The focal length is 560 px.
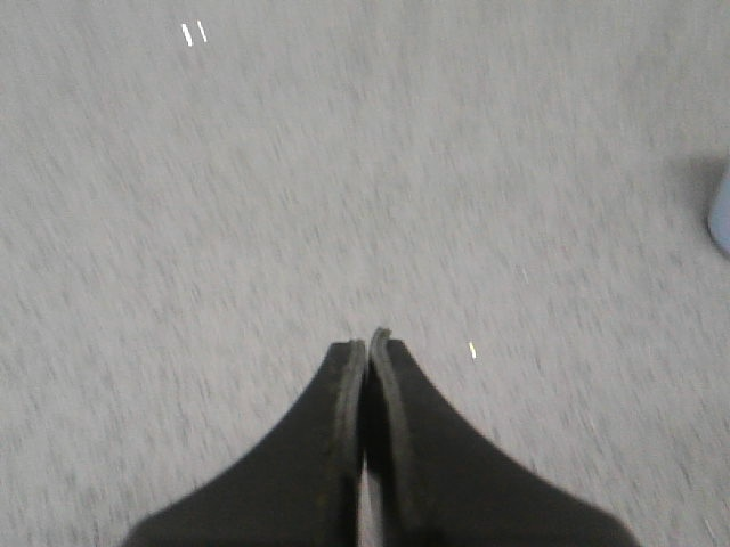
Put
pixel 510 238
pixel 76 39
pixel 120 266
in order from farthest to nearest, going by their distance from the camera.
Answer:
pixel 76 39
pixel 510 238
pixel 120 266

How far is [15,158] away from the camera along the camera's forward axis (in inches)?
13.60

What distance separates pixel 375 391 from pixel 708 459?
230 millimetres

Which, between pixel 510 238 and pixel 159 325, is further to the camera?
pixel 510 238

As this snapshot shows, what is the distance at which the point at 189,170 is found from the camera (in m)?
0.348

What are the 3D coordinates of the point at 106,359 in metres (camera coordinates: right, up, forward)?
(-0.124, -0.053, 0.270)

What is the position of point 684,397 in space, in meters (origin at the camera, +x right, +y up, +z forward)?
(0.156, -0.073, 0.277)

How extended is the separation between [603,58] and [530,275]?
23.3 centimetres

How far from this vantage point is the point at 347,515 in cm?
6.9

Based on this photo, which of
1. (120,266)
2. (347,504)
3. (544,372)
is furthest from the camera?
(120,266)

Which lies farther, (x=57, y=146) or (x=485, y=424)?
(x=57, y=146)

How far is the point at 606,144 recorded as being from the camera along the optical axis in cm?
38.7

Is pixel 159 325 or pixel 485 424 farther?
pixel 159 325

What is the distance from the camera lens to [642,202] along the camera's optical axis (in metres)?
0.356

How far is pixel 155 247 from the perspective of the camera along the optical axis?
1.022 feet

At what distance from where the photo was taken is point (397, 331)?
0.289 meters

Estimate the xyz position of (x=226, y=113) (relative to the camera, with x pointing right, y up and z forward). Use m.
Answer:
(-0.095, 0.092, 0.382)

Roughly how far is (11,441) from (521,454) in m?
0.224

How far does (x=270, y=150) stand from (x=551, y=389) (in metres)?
0.220

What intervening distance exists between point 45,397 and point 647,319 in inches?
11.90

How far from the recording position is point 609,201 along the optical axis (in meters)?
0.355

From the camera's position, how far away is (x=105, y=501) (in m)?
0.232

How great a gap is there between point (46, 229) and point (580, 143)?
339 millimetres
